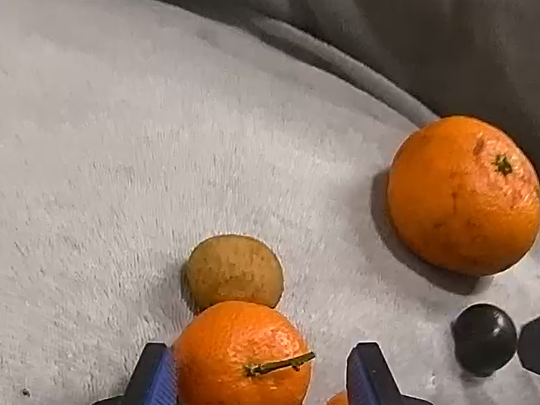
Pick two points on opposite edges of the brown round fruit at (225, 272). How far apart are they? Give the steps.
Real span ≈ 3.1 cm
Endpoints: (181, 276), (282, 268)
Span in the image = √((282 - 181)² + (276 - 268)²) = 101 px
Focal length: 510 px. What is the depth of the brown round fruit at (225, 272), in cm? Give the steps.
Distance = focal length · real span / span in the image = 510 · 3.1 / 101 = 15.7 cm
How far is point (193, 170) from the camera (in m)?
0.194
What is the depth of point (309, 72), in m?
0.279
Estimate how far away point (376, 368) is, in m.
0.107
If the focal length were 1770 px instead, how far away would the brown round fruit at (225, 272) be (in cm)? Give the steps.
Distance = focal length · real span / span in the image = 1770 · 3.1 / 101 = 54.3 cm
